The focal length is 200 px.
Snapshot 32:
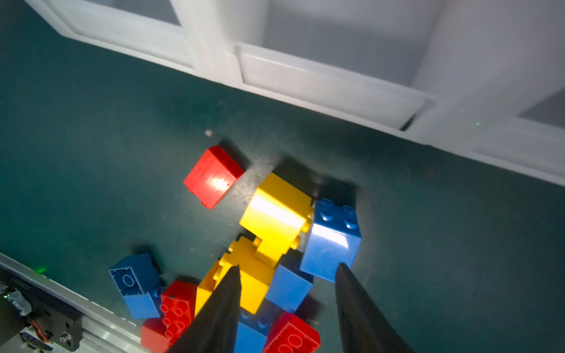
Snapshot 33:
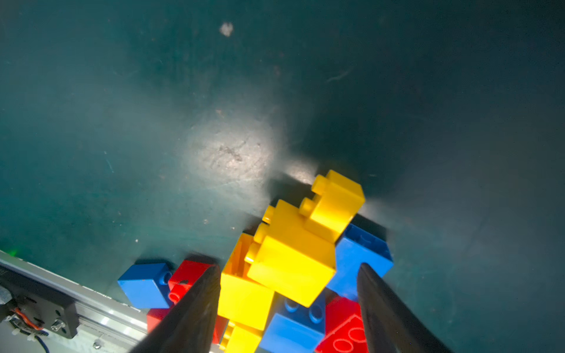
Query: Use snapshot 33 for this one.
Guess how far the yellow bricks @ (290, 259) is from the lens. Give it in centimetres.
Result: 10.3 cm
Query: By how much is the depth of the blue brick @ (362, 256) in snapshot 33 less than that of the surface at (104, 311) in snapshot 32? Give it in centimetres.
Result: 14.8 cm
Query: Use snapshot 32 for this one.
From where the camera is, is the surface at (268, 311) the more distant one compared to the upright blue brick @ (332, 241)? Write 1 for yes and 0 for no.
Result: 1
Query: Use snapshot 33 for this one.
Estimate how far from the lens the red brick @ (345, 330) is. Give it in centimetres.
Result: 13.0 cm
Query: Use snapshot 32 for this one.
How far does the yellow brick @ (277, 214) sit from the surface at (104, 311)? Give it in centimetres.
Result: 30.3 cm
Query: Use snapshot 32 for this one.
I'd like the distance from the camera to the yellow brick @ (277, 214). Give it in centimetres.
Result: 13.4 cm
